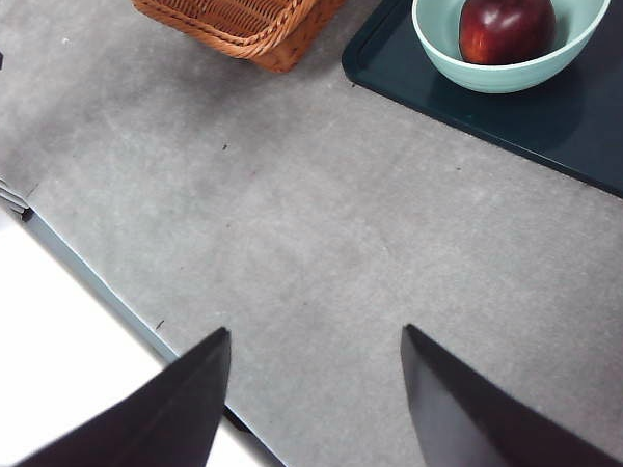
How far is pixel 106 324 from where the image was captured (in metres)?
0.378

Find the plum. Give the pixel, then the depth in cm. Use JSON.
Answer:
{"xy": [508, 22], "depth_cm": 29.5}

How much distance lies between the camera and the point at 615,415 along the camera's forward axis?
0.247 meters

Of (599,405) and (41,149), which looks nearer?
(599,405)

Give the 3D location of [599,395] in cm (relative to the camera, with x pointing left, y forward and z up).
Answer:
(-15.5, 25.3, -8.8)

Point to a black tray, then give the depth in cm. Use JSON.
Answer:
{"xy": [554, 116], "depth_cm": 31.9}

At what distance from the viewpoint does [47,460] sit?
0.069m

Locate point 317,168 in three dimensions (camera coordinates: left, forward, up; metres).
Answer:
(-0.004, 0.366, 0.051)

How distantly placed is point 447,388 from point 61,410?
36.1cm

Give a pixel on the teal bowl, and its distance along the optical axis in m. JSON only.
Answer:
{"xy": [512, 77], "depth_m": 0.288}

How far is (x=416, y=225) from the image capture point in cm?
32.2

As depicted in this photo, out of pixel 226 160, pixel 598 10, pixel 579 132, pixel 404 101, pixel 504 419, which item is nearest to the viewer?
pixel 504 419

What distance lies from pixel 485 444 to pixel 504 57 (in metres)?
0.292

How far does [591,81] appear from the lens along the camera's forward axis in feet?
1.051

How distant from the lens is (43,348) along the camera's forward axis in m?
0.387

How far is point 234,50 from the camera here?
360mm

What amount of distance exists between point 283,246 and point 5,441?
0.264m

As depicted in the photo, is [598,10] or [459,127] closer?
[598,10]

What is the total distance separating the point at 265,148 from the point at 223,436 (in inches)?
8.69

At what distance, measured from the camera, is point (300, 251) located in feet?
1.124
